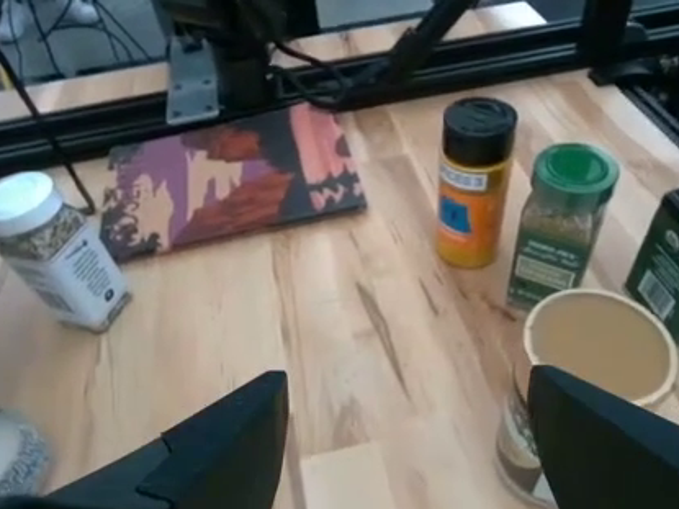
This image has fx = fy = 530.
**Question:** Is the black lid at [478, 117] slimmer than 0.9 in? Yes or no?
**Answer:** No

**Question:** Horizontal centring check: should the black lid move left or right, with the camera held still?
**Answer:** Left

